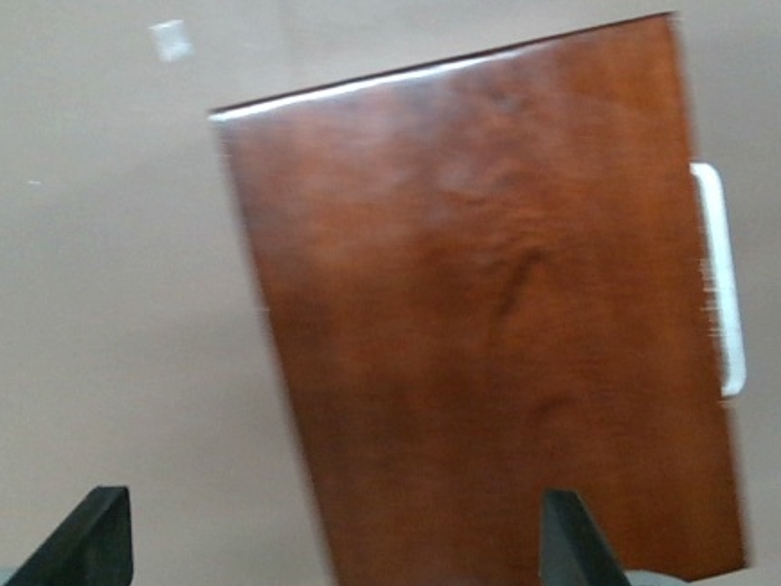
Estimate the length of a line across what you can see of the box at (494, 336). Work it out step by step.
Real size ≈ 24.9 cm
Edge pixels: (284, 383), (705, 290)
Apparent size = √((705 - 284)² + (383 - 290)²) = 431 px
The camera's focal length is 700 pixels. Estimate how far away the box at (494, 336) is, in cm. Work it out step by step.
Depth = focal length × real size / apparent size = 700 × 24.9 / 431 = 40.4 cm
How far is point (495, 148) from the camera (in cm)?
38.3
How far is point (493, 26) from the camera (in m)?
0.576
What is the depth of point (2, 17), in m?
0.560
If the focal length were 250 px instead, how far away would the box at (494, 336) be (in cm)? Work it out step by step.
Depth = focal length × real size / apparent size = 250 × 24.9 / 431 = 14.4 cm
